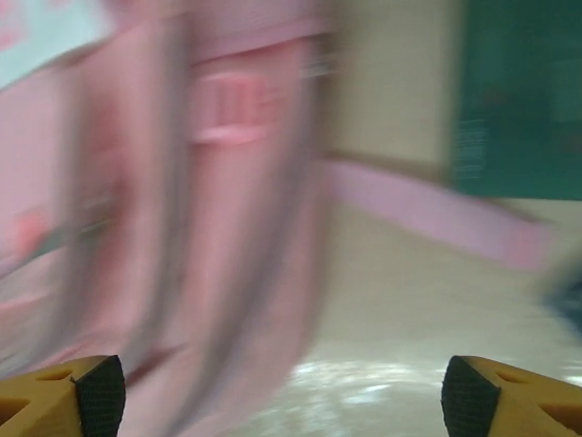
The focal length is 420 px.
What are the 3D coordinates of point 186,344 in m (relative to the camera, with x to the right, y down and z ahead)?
(-0.051, 0.062, 0.201)

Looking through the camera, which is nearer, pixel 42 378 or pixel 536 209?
pixel 42 378

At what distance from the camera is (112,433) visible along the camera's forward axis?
8.9 cm

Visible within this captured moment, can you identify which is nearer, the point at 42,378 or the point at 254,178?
the point at 42,378

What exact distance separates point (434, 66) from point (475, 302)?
5.01 inches

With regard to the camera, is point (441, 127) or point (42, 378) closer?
point (42, 378)

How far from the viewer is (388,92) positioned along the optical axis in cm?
22.9

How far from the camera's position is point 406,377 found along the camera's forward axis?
0.244m

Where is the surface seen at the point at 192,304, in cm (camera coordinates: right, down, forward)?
(-4.8, 4.2, 20.0)

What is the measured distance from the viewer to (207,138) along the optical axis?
0.654 feet

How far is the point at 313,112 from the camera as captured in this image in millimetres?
222

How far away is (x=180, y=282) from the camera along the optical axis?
0.201m

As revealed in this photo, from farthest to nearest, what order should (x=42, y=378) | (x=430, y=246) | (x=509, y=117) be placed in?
(x=430, y=246), (x=509, y=117), (x=42, y=378)

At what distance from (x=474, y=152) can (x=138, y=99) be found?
0.162m

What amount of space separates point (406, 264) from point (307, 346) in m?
0.084

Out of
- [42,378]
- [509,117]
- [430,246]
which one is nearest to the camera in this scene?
[42,378]

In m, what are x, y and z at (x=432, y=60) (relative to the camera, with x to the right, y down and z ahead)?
(0.074, -0.082, 0.219)

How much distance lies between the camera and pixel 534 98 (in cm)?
18.8

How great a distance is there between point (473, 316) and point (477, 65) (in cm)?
12.9

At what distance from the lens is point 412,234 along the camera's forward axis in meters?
0.234

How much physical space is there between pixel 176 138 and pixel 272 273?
87 mm

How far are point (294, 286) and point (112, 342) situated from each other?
0.103 meters

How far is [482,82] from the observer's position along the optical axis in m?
0.196
